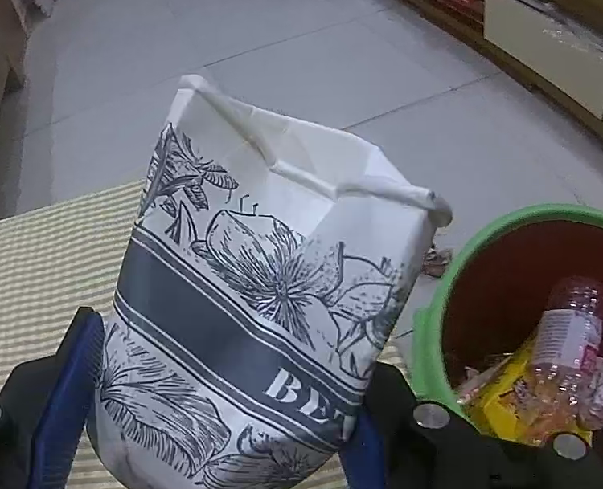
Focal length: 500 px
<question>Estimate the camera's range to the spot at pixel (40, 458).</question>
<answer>Looks like 6.7 cm.</answer>
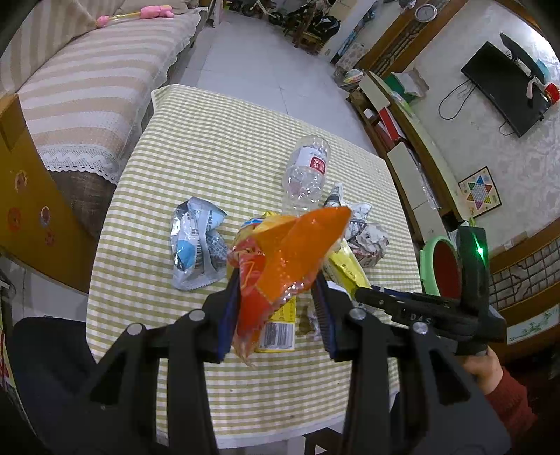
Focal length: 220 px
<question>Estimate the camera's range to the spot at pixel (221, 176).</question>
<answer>Looks like 27.1 cm.</answer>
